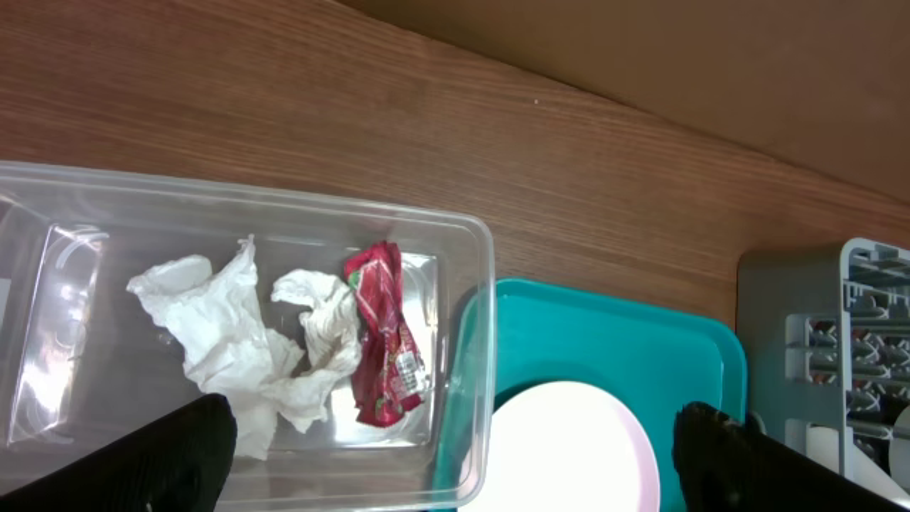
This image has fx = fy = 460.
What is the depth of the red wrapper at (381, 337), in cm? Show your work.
Actual size ≈ 13.1 cm
Opposite edges: (369, 248), (394, 423)
Apparent size = √((394 − 369)² + (423 − 248)²) = 177 px
Distance = focal length × actual size ÷ apparent size = 460 × 13.1 ÷ 177 = 34.0 cm
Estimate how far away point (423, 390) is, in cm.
37.3
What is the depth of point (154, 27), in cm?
37.6
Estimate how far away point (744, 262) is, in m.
0.501
